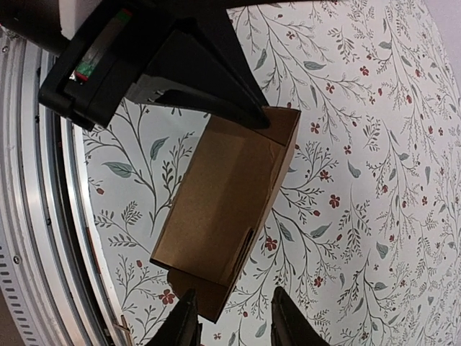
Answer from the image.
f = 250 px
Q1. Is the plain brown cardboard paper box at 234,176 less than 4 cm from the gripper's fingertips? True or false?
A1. false

